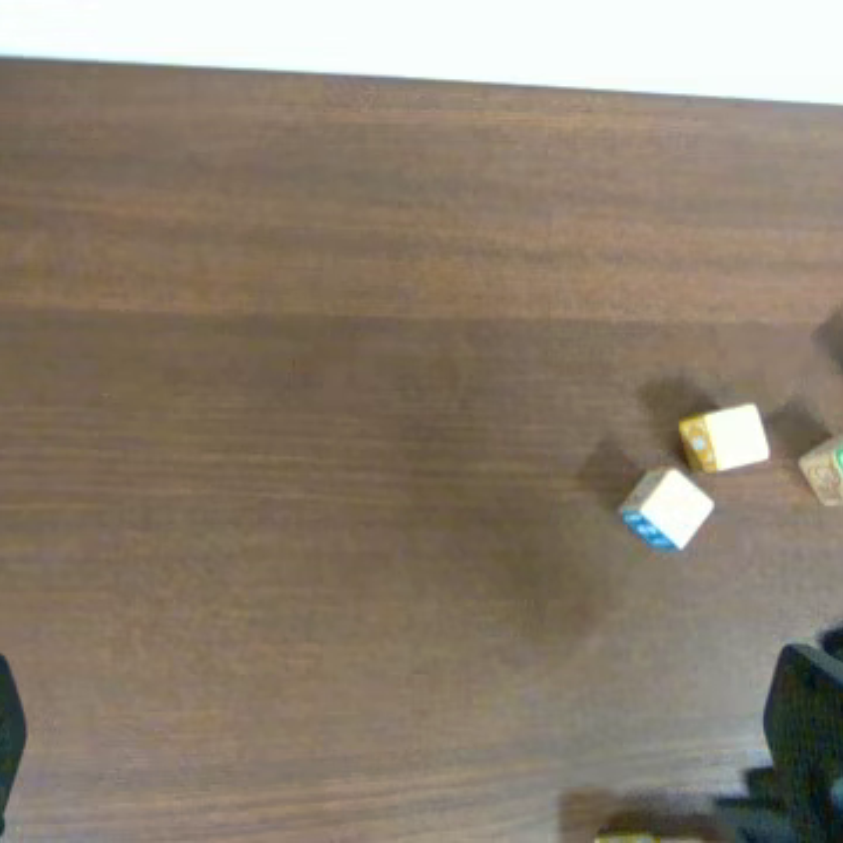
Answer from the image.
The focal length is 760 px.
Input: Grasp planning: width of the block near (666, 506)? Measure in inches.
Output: 1.4
